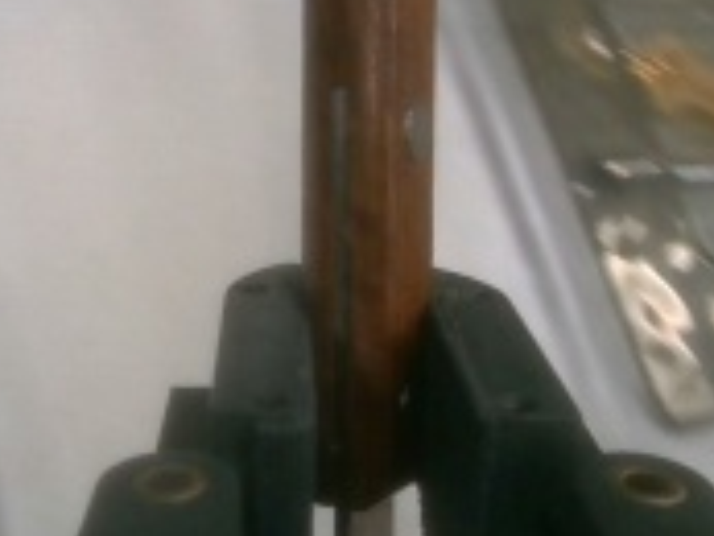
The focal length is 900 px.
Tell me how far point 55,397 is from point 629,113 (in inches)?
6.18

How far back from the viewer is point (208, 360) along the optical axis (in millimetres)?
176

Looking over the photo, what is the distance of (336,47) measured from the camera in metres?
0.088

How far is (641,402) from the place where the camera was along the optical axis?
0.789ft

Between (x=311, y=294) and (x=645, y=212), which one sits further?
(x=645, y=212)

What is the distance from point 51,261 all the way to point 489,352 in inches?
4.18

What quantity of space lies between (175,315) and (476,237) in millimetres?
87

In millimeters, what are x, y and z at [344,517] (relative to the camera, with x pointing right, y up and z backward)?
(-1, -26, -92)

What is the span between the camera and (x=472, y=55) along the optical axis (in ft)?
0.831

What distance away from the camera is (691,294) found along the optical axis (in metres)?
0.227

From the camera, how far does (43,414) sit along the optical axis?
0.154 m

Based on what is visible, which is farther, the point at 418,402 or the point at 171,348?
the point at 171,348

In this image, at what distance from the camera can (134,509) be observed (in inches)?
2.56

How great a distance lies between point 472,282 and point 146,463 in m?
0.043

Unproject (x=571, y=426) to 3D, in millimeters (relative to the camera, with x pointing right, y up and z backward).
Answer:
(17, -13, -75)

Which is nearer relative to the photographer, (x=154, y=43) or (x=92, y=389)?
(x=92, y=389)

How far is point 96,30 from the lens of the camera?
18.8 cm

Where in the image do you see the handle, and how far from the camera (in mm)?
[369, 35], 87 mm
